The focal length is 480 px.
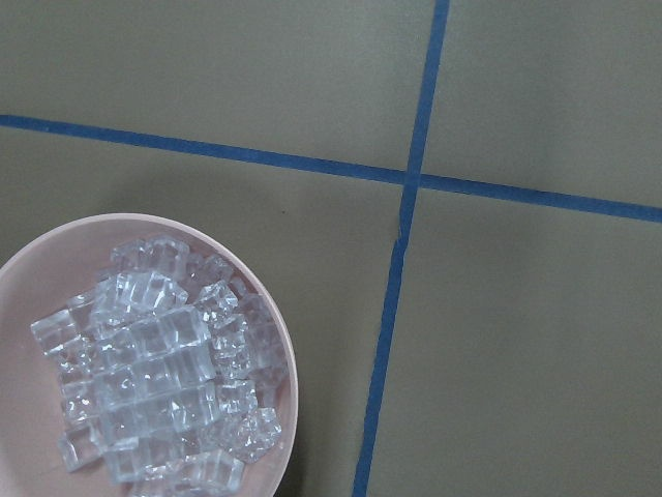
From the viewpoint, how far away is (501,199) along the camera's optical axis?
0.340 metres

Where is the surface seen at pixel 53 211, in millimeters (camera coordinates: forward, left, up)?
(378, 220, 28)

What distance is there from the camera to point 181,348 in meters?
0.300

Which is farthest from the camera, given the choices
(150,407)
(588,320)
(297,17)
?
(297,17)

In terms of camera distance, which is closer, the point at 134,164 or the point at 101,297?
the point at 101,297

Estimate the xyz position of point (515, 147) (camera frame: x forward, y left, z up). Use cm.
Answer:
(34.0, -13.0, 7.1)

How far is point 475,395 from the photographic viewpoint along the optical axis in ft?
1.107

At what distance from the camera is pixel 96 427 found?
31.9 centimetres

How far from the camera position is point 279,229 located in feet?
1.169

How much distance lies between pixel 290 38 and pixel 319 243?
0.156 meters

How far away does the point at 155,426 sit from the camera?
303 millimetres

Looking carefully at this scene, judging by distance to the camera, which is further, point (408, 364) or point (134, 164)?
point (134, 164)

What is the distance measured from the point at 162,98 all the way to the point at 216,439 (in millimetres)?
253

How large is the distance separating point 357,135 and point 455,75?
0.082 meters

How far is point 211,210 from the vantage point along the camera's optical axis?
363mm

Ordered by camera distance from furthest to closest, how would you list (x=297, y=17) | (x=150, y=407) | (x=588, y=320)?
(x=297, y=17)
(x=588, y=320)
(x=150, y=407)

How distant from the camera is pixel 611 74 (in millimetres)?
334

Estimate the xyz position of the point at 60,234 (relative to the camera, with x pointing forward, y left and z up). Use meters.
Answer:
(0.274, 0.156, 0.007)

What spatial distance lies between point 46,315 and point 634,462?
0.411m

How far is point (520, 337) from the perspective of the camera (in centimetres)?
33.5

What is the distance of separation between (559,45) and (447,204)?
0.137 m

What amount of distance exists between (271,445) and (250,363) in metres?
0.053

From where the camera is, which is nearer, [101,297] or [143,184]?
[101,297]
